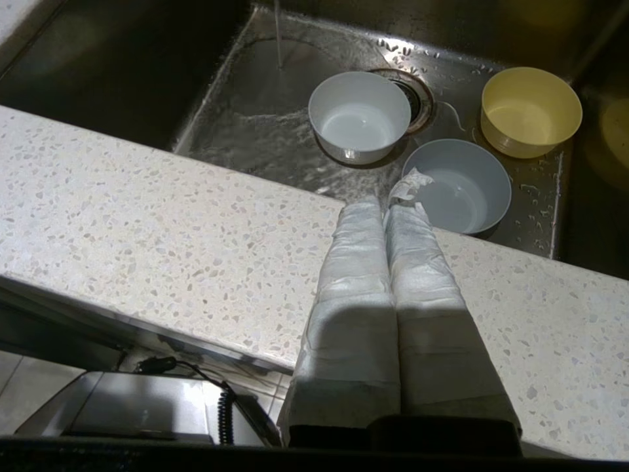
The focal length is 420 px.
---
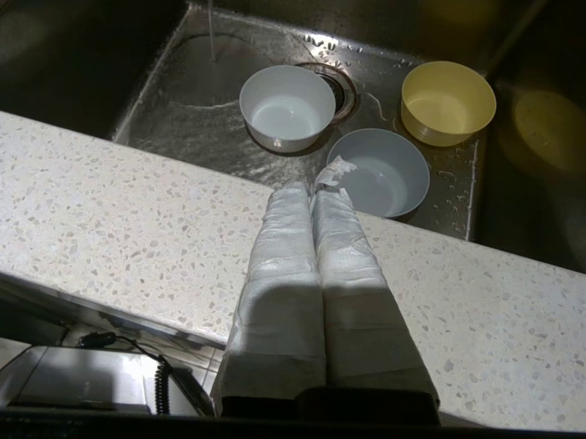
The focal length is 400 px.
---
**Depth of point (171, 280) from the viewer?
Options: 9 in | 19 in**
9 in

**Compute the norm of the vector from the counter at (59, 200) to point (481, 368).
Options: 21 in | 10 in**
10 in

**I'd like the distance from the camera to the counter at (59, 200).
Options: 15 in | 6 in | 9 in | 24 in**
9 in

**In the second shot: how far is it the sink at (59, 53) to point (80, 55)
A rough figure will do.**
1 in.

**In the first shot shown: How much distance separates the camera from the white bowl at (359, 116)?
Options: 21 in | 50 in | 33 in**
21 in

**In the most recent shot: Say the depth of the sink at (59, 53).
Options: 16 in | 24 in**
16 in

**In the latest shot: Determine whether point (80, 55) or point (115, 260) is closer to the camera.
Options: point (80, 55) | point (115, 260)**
point (115, 260)

